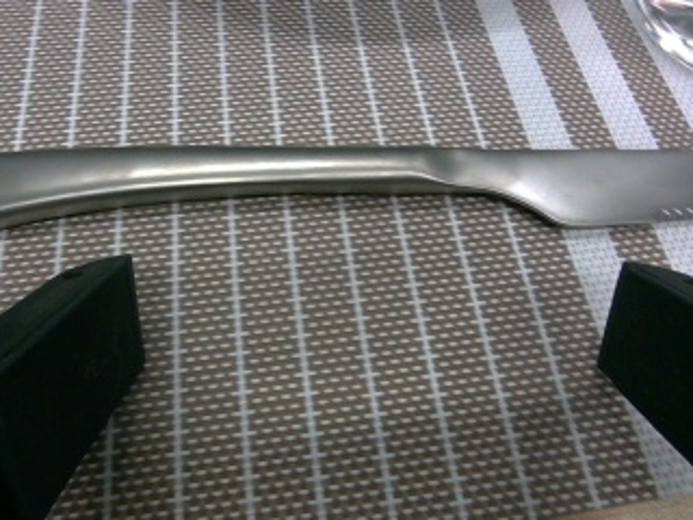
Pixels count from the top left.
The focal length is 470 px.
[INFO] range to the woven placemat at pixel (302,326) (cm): 9.9
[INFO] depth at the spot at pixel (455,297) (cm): 10.4
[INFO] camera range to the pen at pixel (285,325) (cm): No pen in this image.
